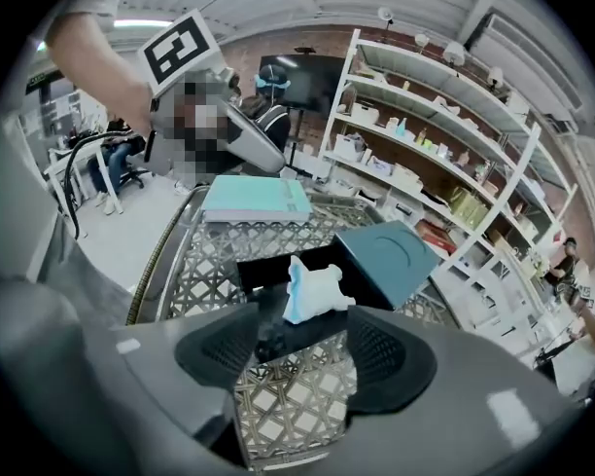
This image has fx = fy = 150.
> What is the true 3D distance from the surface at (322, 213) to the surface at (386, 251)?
23.3 cm
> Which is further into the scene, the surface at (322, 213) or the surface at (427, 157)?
The surface at (427, 157)
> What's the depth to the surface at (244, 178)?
38.5 cm
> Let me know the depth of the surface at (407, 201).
130.2 cm
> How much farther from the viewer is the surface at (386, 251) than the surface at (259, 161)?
9.1 cm
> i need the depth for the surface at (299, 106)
140.5 cm
